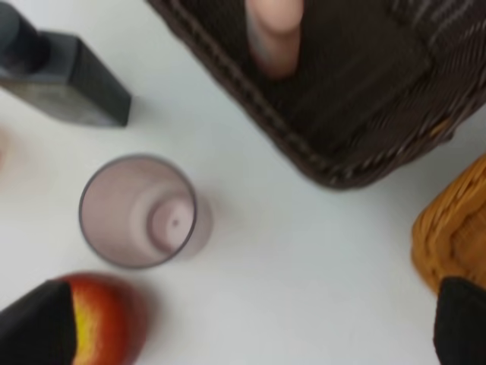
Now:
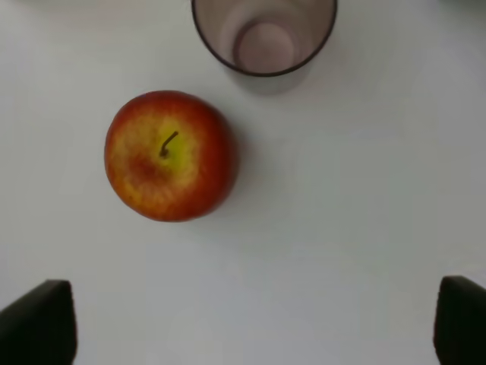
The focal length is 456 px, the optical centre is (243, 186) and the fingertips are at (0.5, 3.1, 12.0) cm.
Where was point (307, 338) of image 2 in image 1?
out of view
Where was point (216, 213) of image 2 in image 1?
out of view
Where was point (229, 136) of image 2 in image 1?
[132, 311]
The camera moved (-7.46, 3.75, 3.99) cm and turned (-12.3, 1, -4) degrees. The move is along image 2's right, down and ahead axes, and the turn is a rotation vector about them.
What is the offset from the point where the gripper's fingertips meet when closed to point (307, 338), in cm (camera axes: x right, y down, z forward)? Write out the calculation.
Match in image 1: out of view, so can't triangulate
Estimated depth ~ 33.1 cm
Right of the camera = (x - centre x) * depth / focal length = (307 - 243) * 33.1 / 456 = 4.6 cm
Down from the camera = (y - centre y) * depth / focal length = (338 - 186) * 33.1 / 456 = 11.0 cm
From the fingertips = (right, down, depth) - fingertips = (4.6, 11.0, 33.1) - (0.5, 3.1, 12.0) = (4.1, 7.9, 21.1) cm
Would closing now pinch that exact spot? no
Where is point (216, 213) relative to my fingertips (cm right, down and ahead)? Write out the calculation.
Match in image 1: out of view, so can't triangulate
Estimated depth ~ 32.9 cm
Right of the camera = (x - centre x) * depth / focal length = (216 - 243) * 32.9 / 456 = -1.9 cm
Down from the camera = (y - centre y) * depth / focal length = (213 - 186) * 32.9 / 456 = 1.9 cm
From the fingertips = (right, down, depth) - fingertips = (-1.9, 1.9, 32.9) - (0.5, 3.1, 12.0) = (-2.4, -1.2, 20.9) cm
Would closing now pinch that exact spot? no
